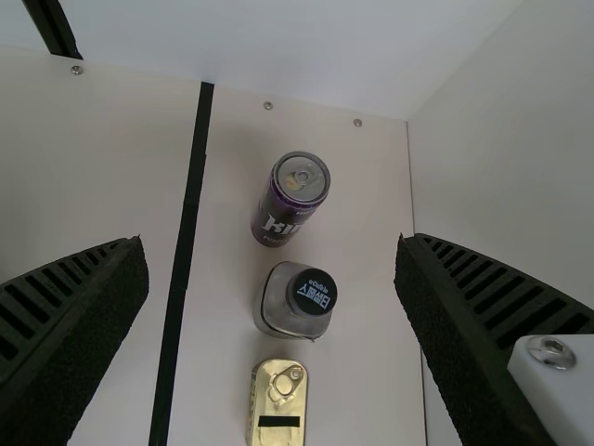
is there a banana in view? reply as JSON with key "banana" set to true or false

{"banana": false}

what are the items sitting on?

They're on a plain white surface with a black strip running along it.

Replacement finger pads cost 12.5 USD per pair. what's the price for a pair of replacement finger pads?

12.5 USD

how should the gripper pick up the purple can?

Grip the sides gently, don't crush it

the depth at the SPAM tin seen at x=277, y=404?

Around 37.0 cm.

